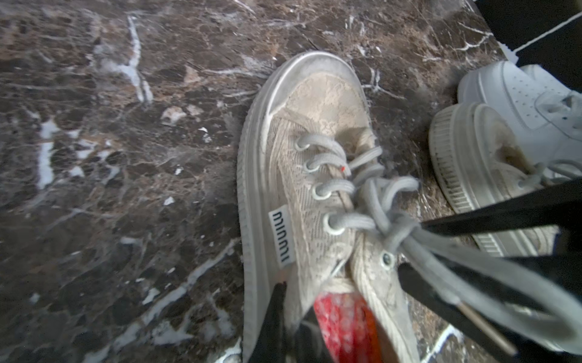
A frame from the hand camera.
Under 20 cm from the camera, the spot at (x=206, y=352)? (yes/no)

yes

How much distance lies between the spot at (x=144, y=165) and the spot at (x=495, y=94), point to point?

39.1 cm

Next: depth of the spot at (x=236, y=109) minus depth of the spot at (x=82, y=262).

5.7 cm

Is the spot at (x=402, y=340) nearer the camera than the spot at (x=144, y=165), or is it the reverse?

the spot at (x=402, y=340)

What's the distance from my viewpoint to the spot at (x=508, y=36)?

45.3 cm

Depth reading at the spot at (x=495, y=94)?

25.9 cm

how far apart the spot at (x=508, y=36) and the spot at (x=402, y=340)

68.1 cm

